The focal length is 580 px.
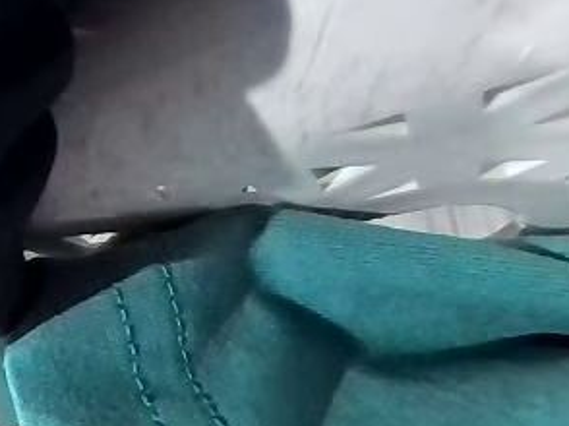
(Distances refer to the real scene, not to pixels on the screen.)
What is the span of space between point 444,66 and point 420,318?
35mm

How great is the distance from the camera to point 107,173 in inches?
2.84

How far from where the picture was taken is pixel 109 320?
0.072 metres

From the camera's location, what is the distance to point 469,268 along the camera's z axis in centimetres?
8.7

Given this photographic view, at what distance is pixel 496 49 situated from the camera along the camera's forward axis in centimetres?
6.5

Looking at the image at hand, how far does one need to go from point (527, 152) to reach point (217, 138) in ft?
0.138

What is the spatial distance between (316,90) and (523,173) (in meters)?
0.037

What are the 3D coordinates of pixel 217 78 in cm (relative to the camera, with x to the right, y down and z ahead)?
(-0.7, -1.4, 6.3)

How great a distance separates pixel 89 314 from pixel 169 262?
0.041 feet

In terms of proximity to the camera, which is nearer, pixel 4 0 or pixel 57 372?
pixel 4 0

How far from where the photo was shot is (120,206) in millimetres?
78

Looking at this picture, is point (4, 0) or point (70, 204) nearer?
point (4, 0)

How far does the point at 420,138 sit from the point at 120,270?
0.042m

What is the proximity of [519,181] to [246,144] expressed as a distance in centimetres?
4.1

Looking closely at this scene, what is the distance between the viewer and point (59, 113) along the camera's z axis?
6.5 centimetres

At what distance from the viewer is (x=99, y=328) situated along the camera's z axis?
71mm

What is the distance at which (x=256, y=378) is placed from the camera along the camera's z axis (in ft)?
0.246

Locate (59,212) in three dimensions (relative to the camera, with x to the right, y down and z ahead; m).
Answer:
(-0.031, 0.000, 0.078)

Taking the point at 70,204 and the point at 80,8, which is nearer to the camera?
the point at 80,8

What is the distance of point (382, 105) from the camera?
0.070 m

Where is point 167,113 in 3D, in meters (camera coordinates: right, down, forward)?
(-0.013, -0.011, 0.066)
